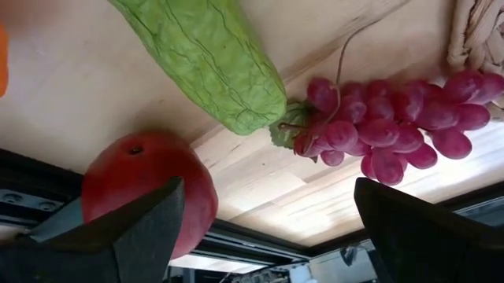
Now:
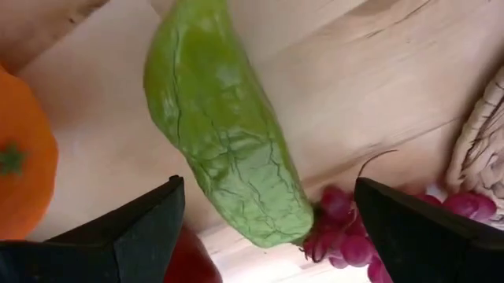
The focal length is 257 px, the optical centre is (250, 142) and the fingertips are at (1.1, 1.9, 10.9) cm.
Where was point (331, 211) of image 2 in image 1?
[317, 103]
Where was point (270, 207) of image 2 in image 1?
[230, 75]
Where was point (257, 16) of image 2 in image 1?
out of view
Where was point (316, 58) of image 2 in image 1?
out of view
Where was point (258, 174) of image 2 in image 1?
[201, 26]
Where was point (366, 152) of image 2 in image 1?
[349, 29]
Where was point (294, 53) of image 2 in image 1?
out of view
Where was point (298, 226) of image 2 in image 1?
[270, 104]
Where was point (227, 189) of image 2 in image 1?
[174, 49]
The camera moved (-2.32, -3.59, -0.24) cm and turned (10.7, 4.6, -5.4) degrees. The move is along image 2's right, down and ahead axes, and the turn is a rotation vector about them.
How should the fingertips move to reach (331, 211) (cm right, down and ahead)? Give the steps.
Match in image 1: (317, 103)
Lens distortion: small
Without the rotation = (317, 103) rotated by (-10.7, -4.6, 5.4) degrees = (296, 157)
Disparity in y = 157 − 211 = -54 px
Pixels from centre = 157 − 142 = 15 px
Depth = (focal length × move down − pixels from centre × move ahead) / disparity = (257 × (-3.59) − 15 × (-0.24)) / (-54) = (-922.63 − (-3.6)) / (-54) = -919.03 / (-54) = 17.0 cm
Right of the camera = (x − centre x) × depth / focal length = (331 − 250) × 17.0 / 257 = 5.4 cm
Down from the camera = (y − centre y) × depth / focal length = (211 − 142) × 17.0 / 257 = 4.6 cm
Offset = (right, down, depth) − fingertips = (5.4, 4.6, 17.0) − (1.1, 1.9, 10.9) = (4.3, 2.7, 6.1) cm
Between the fingers? no
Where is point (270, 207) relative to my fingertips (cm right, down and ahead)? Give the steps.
Match in image 1: (230, 75)
Lens distortion: small
Without the rotation = (230, 75) rotated by (-10.7, -4.6, 5.4) degrees = (214, 122)
Disparity in y = 122 − 207 = -85 px
Pixels from centre = 122 − 142 = -20 px
Depth = (focal length × move down − pixels from centre × move ahead) / disparity = (257 × (-3.59) − (-20) × (-0.24)) / (-85) = (-922.63 − 4.8) / (-85) = -927.43 / (-85) = 10.9 cm
Right of the camera = (x − centre x) × depth / focal length = (270 − 250) × 10.9 / 257 = 0.8 cm
Down from the camera = (y − centre y) × depth / focal length = (207 − 142) × 10.9 / 257 = 2.8 cm
Offset = (right, down, depth) − fingertips = (0.8, 2.8, 10.9) − (1.1, 1.9, 10.9) = (-0.3, 0.9, 0.0) cm
Between the fingers? yes
